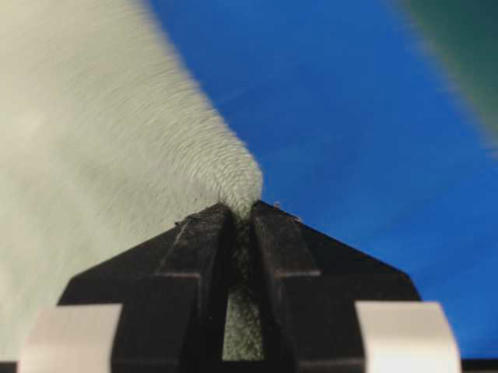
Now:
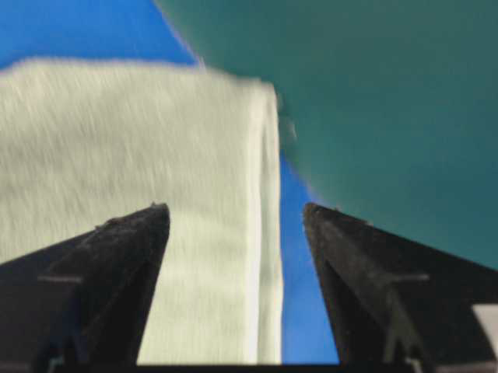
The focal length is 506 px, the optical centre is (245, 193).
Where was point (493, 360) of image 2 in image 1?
on the gripper
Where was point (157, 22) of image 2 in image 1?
out of view
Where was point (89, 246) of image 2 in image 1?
on the gripper
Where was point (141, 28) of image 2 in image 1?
out of view
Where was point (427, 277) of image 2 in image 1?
on the gripper
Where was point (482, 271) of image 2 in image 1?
on the gripper
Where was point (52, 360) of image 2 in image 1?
on the gripper
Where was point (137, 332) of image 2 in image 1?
on the gripper
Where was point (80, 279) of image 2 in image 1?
on the gripper
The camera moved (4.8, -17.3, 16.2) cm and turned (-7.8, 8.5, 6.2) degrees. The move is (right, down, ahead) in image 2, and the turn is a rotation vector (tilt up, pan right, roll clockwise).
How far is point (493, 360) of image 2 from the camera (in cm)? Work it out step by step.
Same point in image 1: it moves with the camera, so can't triangulate
Estimated depth ~ 7.8 cm
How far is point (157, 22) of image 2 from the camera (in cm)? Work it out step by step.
Same point in image 1: out of view, so can't triangulate
Estimated depth ~ 29.8 cm
